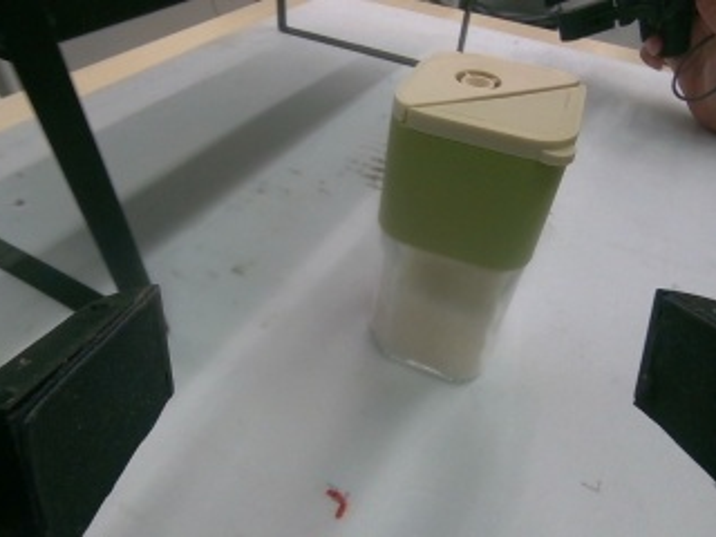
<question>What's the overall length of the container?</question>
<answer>135mm.</answer>
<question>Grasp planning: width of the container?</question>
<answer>57mm.</answer>
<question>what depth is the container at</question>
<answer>163mm.</answer>
